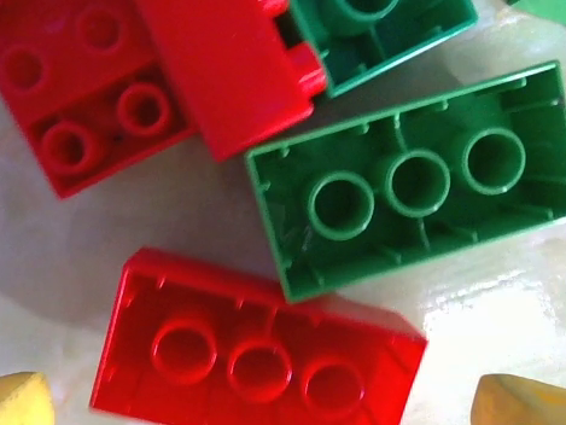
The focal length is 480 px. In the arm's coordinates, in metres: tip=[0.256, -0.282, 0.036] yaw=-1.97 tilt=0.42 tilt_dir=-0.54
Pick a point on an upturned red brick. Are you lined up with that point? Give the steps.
Upturned red brick: at (258, 360)
Going straight down, the gripper lands at: (260, 360)
Offset right in the picture ≈ -0.001 m
Offset up in the picture ≈ 0.000 m
Picture right, in the arm's axes = (cos(yaw), sin(yaw)) = (cos(-1.97), sin(-1.97)) = (-0.389, -0.921)
Picture up, in the arm's axes = (-sin(yaw), cos(yaw)) = (0.921, -0.389)
Move = offset right * picture right + offset up * picture up = -0.001 * (-0.389, -0.921) + 0.000 * (0.921, -0.389) = (0.000, 0.001) m
New position = tip + move = (0.256, -0.282) + (0.000, 0.001) = (0.256, -0.281) m
Length of the move = sqrt(0.000^2 + 0.001^2) = 0.001 m
Lined up (within 0.02 m)? 0.001 < 0.02, so yes
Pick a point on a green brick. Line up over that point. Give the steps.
Green brick: at (419, 181)
Going straight down, the gripper lands at: (260, 360)
Offset right in the picture ≈ 0.033 m
Offset up in the picture ≈ 0.038 m
Picture right, in the arm's axes = (cos(yaw), sin(yaw)) = (cos(-1.97), sin(-1.97)) = (-0.389, -0.921)
Picture up, in the arm's axes = (-sin(yaw), cos(yaw)) = (0.921, -0.389)
Move = offset right * picture right + offset up * picture up = 0.033 * (-0.389, -0.921) + 0.038 * (0.921, -0.389) = (0.022, -0.045) m
New position = tip + move = (0.256, -0.282) + (0.022, -0.045) = (0.278, -0.327) m
Length of the move = sqrt(0.022^2 + (-0.045)^2) = 0.050 m
Lined up already (within 0.02 m)? 0.050 >= 0.02, so no
